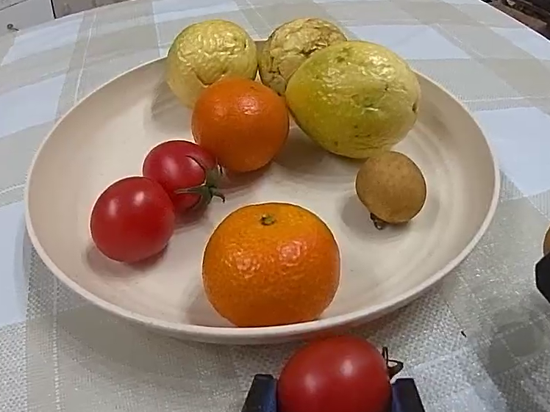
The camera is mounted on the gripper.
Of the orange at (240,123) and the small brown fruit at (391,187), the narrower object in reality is the small brown fruit.
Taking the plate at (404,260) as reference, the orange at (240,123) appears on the left side in the photo.
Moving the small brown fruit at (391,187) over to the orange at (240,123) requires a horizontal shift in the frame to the left.
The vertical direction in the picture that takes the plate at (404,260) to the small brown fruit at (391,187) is up.
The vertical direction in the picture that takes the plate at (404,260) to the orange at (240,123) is up.
